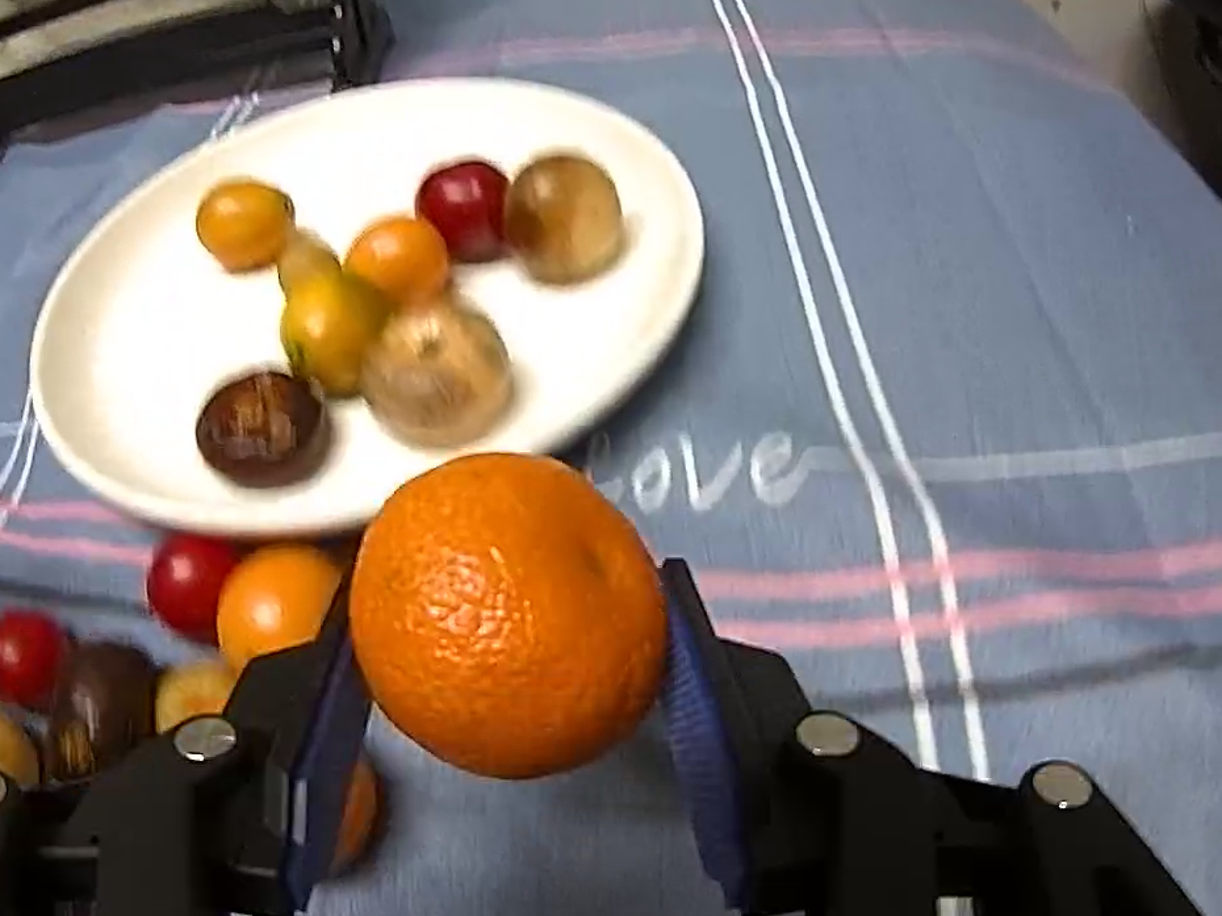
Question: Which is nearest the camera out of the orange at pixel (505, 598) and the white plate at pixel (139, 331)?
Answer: the orange

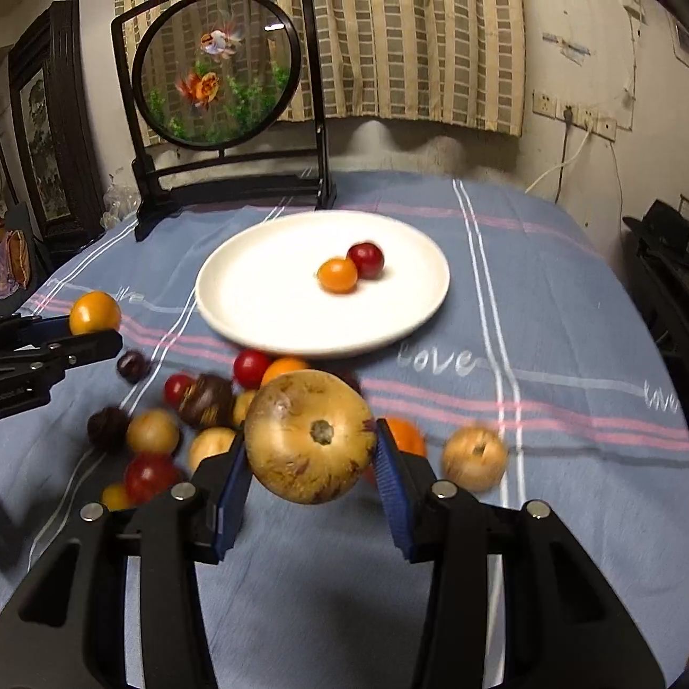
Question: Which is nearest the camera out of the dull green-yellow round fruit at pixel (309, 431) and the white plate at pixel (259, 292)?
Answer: the dull green-yellow round fruit

